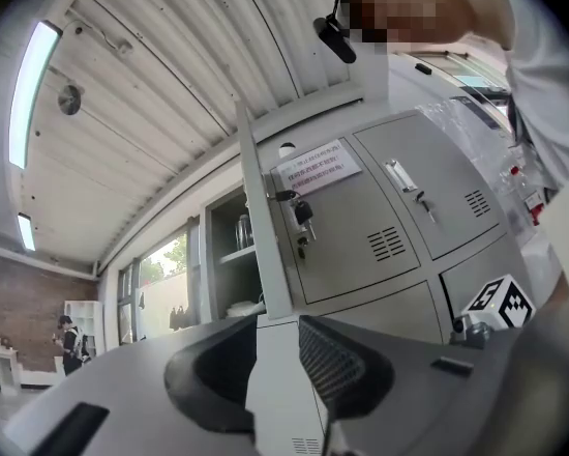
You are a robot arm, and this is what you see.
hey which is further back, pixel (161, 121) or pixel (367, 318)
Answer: pixel (161, 121)
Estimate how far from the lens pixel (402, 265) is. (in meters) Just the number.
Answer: 0.278
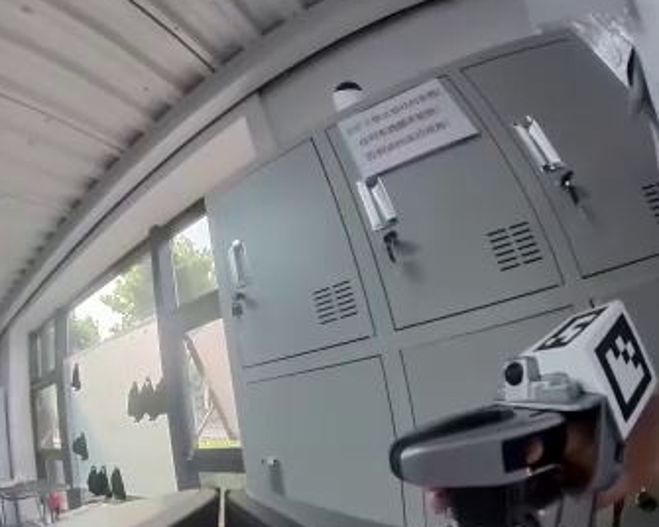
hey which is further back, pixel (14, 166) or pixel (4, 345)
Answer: pixel (4, 345)
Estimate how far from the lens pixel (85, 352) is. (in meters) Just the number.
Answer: 1.831
